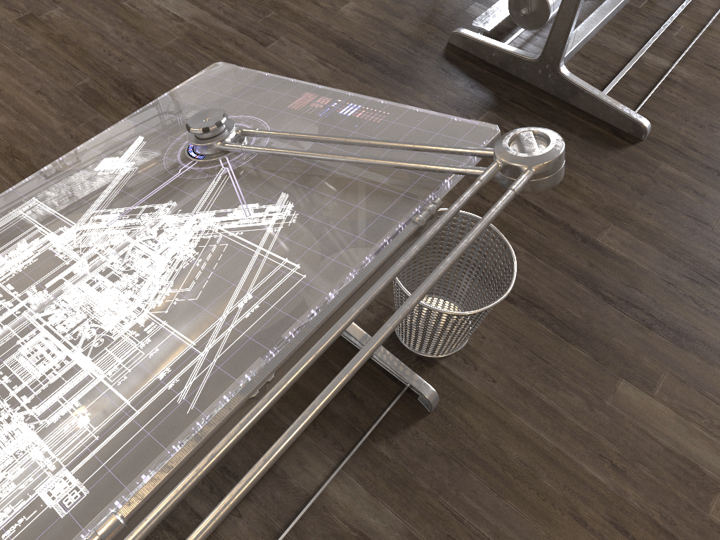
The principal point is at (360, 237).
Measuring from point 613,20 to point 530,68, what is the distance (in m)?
0.74

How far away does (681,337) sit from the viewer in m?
2.02

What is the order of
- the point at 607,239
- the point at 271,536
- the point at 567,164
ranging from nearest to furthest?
the point at 271,536
the point at 607,239
the point at 567,164

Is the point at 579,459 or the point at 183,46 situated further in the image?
the point at 183,46

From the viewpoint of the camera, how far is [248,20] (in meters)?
2.94

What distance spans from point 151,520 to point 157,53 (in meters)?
2.45

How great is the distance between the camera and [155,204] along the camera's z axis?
1.27 meters

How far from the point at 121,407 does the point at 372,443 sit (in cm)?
100

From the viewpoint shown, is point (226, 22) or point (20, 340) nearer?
point (20, 340)

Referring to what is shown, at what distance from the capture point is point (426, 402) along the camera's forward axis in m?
1.83

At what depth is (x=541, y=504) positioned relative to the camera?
1.68 metres

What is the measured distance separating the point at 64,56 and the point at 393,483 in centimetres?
224

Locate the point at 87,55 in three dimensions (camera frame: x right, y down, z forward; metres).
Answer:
(-1.19, -0.80, 2.72)

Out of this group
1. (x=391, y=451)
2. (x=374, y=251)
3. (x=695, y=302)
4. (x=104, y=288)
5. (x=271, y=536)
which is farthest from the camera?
(x=695, y=302)

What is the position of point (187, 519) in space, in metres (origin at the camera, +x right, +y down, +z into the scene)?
(-0.45, 0.73, 1.61)

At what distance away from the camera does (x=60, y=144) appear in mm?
2386

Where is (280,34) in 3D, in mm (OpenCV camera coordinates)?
(-370, -943, 2887)

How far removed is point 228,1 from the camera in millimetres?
3024

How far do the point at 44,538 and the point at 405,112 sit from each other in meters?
0.99

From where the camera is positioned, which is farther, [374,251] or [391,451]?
[391,451]

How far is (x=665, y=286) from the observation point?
2136 millimetres

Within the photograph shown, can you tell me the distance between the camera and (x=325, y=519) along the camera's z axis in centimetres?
162

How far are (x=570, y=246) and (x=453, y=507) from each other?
102 centimetres
